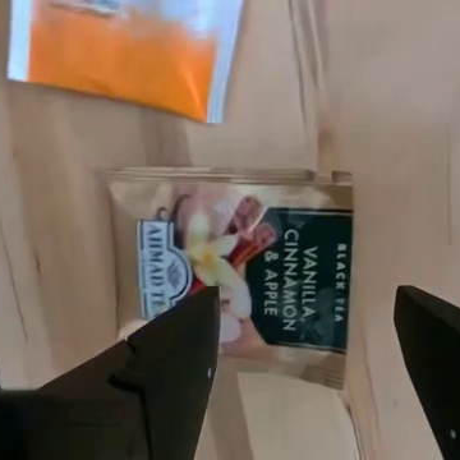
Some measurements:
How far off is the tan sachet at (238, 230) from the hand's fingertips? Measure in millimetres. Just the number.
33
